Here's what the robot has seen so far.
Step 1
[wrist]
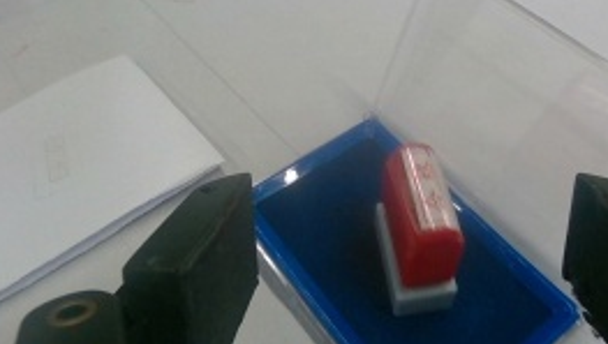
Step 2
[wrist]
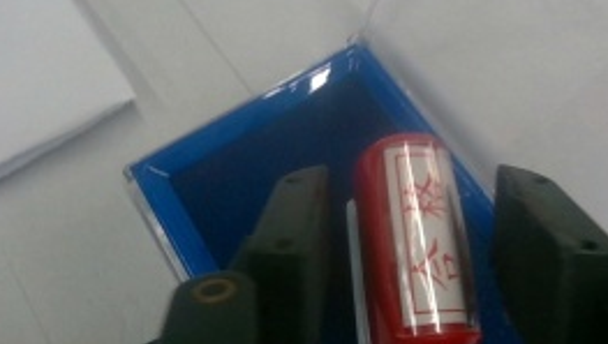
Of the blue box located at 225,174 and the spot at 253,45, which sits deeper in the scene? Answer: the spot at 253,45
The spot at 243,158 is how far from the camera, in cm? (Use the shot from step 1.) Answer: 26.5 cm
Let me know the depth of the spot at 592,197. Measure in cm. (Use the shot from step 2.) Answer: 15.4 cm
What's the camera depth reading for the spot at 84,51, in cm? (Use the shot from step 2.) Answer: 18.2 cm
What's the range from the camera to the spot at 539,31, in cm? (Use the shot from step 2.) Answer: 18.2 cm
